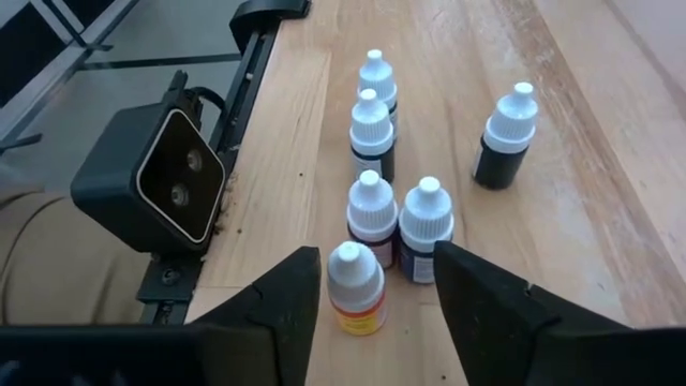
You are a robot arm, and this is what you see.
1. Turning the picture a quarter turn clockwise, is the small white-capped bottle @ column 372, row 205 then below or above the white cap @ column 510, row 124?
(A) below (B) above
(B) above
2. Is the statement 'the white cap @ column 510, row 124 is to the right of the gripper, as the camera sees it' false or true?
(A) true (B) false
(A) true
